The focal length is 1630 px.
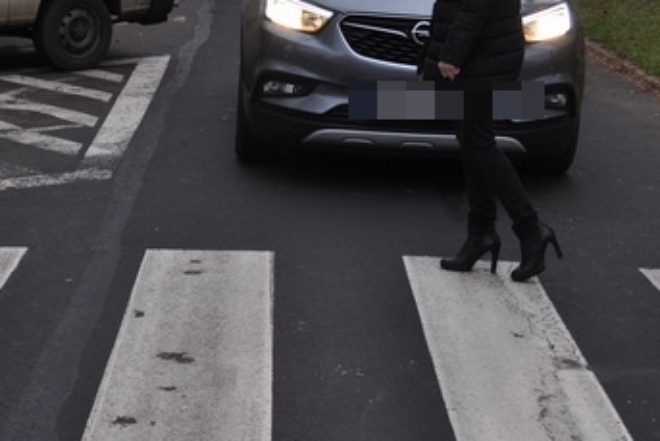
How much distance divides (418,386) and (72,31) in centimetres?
863

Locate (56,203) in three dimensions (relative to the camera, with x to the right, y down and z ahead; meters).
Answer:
(-1.46, -0.09, 8.64)

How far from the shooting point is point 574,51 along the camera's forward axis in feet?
29.9

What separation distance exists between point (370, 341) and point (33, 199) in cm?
302

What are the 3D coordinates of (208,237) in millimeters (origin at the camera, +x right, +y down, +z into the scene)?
(-593, 85, 7929)

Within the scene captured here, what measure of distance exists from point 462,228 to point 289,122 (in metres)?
1.20

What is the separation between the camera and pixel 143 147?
10.3 metres

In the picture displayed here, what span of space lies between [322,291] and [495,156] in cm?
99

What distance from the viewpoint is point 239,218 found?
27.4 feet

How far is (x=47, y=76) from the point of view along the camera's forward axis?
1362cm

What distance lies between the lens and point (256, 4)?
9.43m

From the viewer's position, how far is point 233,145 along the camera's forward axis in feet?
33.7

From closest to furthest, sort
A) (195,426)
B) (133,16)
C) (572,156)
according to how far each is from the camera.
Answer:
(195,426)
(572,156)
(133,16)

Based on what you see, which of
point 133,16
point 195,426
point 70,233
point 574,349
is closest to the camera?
point 195,426

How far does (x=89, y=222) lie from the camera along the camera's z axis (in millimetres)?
8190

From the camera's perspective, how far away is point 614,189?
9.43 metres

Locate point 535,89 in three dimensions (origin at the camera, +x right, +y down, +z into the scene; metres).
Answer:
(0.99, -0.63, 7.92)

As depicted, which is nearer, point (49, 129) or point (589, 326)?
point (589, 326)

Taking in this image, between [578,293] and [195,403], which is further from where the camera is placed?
[578,293]

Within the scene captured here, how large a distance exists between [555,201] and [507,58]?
207 cm

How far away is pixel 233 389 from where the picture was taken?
5.70 meters

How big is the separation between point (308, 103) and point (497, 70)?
6.30 ft

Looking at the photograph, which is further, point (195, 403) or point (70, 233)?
point (70, 233)
